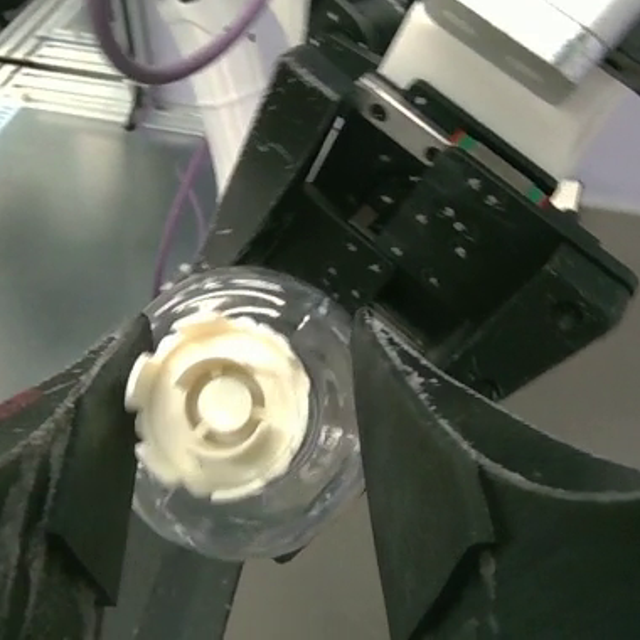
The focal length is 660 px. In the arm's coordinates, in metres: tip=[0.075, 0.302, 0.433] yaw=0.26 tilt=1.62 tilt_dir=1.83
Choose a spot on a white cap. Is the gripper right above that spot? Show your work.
White cap: pixel (219, 396)
Where the gripper would land: (252, 333)
Offset right in the picture ≈ -0.005 m
Offset up in the picture ≈ -0.027 m
Picture right, in the arm's axes = (cos(yaw), sin(yaw)) = (cos(0.26), sin(0.26)) = (0.966, 0.257)
Picture up, in the arm's axes = (-sin(yaw), cos(yaw)) = (-0.257, 0.966)
Move = offset right · picture right + offset up · picture up = -0.005 · (0.966, 0.257) + (-0.027) · (-0.257, 0.966) = (0.002, -0.027) m
Goal = tip + move = (0.075, 0.302) + (0.002, -0.027) = (0.077, 0.275) m
Distance to move = √(0.002² + (-0.027)²) = 0.027 m
Lined up (within 0.02 m)? 0.027 ≥ 0.02, so no
